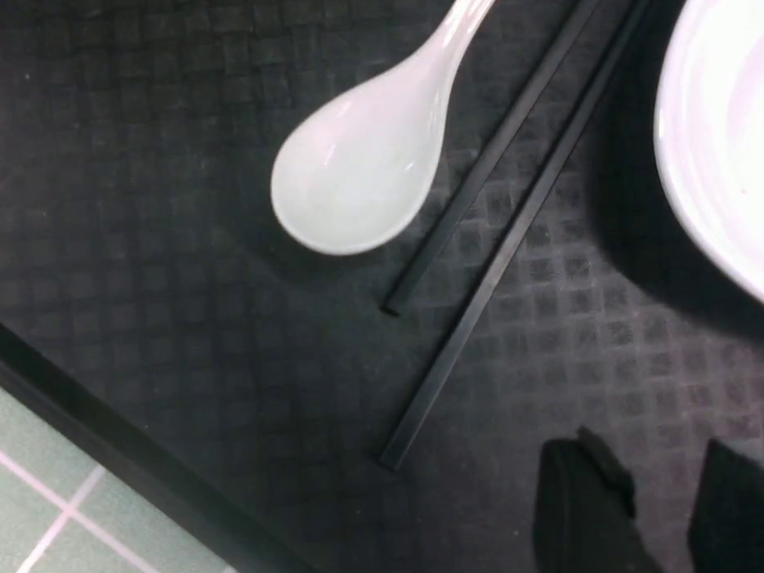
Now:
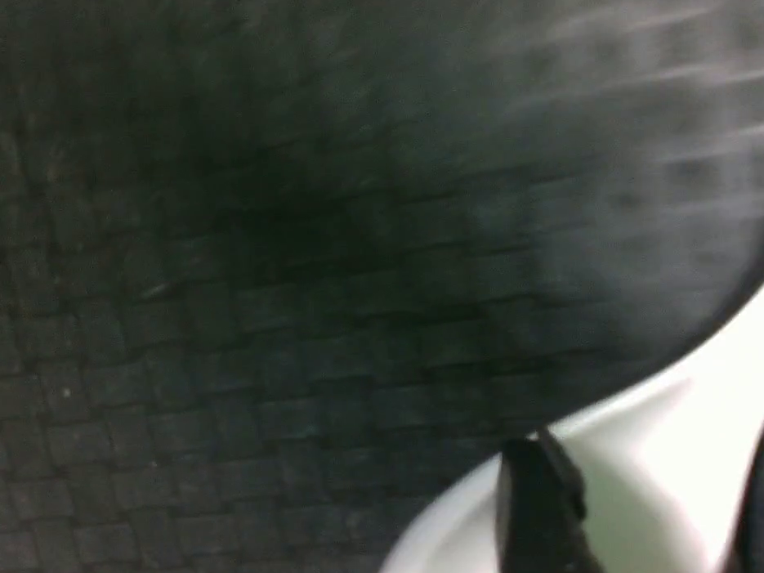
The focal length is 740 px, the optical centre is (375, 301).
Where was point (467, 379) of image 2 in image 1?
[279, 74]
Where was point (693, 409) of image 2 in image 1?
[399, 72]
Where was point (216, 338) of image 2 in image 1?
[127, 46]
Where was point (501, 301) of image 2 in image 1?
[300, 29]
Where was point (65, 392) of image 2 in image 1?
[26, 76]
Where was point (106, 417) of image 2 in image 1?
[48, 93]
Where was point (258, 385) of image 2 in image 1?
[151, 75]
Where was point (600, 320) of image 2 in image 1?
[354, 41]
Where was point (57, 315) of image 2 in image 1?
[26, 29]
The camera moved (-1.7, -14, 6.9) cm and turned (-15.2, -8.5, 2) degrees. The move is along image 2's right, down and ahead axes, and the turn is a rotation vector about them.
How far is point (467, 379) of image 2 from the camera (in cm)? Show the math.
Same point in image 1: (279, 74)
Lens distortion: small
Corrected for the turn = (279, 74) rotated by (15.2, 8.5, -2) degrees = (372, -160)
Shift in y = -160 - 379 = -539 px
Pixels from centre = -160 - 301 = -461 px
Depth = (focal length * move down - pixels from centre * move ahead) / shift = (740 * (-14) - (-461) * 6.9) / (-539) = (-10360 - (-3180.9)) / (-539) = -7179.1 / (-539) = 13.3 cm
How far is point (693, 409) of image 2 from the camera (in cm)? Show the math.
Same point in image 1: (399, 72)
Lens distortion: small
Corrected for the turn = (399, 72) rotated by (15.2, 8.5, -2) degrees = (509, -178)
Shift in y = -178 - 409 = -587 px
Pixels from centre = -178 - 301 = -479 px
Depth = (focal length * move down - pixels from centre * move ahead) / shift = (740 * (-14) - (-479) * 6.9) / (-587) = (-10360 - (-3305.1)) / (-587) = -7054.9 / (-587) = 12.0 cm
